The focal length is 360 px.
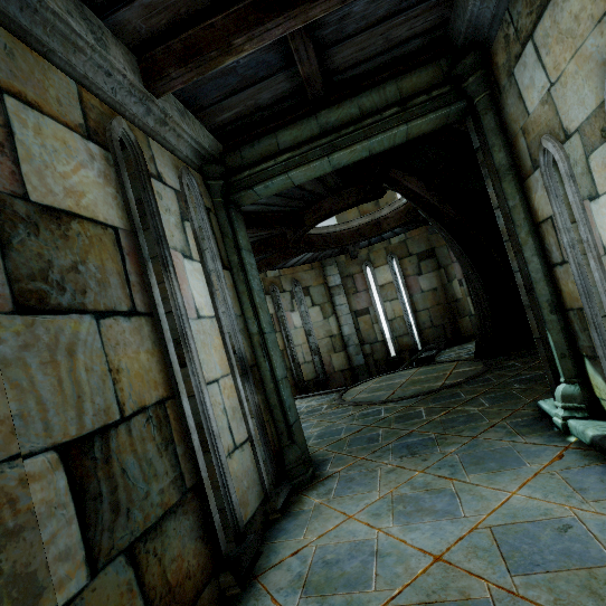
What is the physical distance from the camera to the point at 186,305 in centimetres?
309

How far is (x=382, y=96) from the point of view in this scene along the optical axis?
4177 mm

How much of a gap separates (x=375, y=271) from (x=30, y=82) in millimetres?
11551

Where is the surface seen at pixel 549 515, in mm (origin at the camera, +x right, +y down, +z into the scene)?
(1689, 1468, 2408)

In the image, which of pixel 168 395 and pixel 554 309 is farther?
pixel 554 309

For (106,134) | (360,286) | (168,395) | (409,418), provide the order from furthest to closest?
1. (360,286)
2. (409,418)
3. (106,134)
4. (168,395)

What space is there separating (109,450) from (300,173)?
12.3ft

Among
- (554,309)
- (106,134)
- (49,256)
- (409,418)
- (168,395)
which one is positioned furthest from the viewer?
(409,418)

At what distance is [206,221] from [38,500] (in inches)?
119

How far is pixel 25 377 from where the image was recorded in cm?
158

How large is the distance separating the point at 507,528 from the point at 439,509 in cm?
54

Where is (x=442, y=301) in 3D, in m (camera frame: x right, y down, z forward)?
(4.64, -0.01, 12.10)

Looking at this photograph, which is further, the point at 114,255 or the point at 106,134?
the point at 106,134

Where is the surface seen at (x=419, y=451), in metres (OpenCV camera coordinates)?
(1.35, 1.74, 4.10)

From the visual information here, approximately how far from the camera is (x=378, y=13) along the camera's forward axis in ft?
11.8

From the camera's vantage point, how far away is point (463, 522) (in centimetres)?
258

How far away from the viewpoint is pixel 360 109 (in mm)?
4227

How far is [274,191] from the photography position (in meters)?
4.85

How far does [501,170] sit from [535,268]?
1075mm

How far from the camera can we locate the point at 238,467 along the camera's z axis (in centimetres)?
308

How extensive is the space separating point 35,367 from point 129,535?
101 cm

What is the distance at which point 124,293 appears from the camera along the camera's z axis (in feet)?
7.83

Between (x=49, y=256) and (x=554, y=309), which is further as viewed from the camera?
(x=554, y=309)
